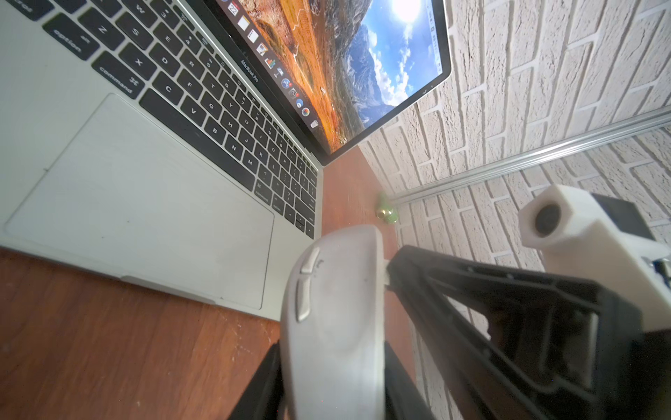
3D distance between the spot at (132, 38) and the light grey mouse at (338, 309):
0.21 m.
the light grey mouse at (338, 309) depth:
0.08 m.
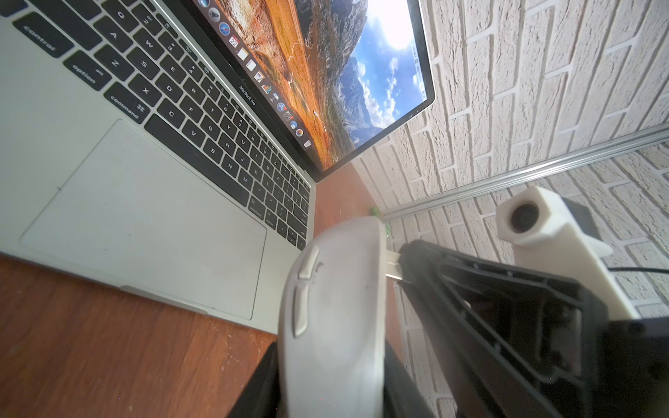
3D distance between the spot at (362, 45) and the spot at (296, 77):
0.08 m.
the spot at (296, 77) depth:
0.28 m.
